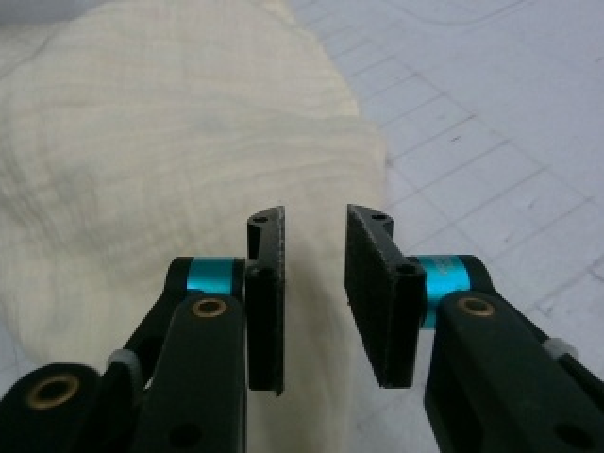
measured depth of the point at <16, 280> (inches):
5.1
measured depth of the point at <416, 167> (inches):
7.0
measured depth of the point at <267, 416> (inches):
4.2
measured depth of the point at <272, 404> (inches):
4.3
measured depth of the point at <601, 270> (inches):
5.7
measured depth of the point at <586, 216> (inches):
6.2
